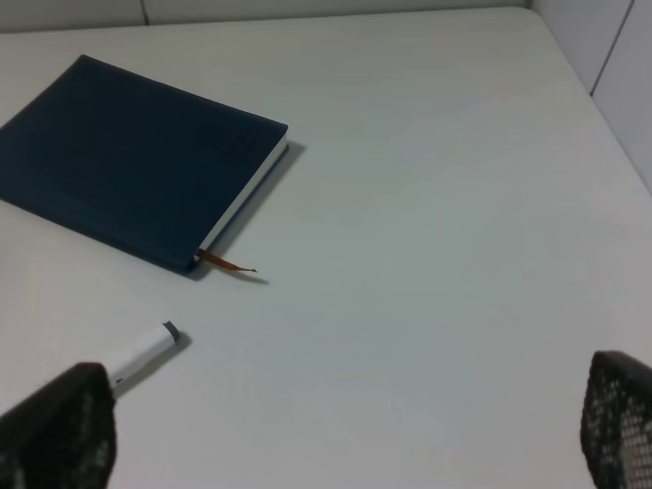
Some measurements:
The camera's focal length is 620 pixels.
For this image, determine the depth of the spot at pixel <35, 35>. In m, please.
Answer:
Close to 0.628m.
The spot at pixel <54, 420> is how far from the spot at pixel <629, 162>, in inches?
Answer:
Estimated: 21.1in.
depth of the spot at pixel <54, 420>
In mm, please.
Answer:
Approximately 101mm.
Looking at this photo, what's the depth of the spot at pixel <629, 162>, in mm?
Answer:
Approximately 535mm.
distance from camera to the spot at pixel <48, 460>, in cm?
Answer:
About 10.0cm.
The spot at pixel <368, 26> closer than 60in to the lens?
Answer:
yep
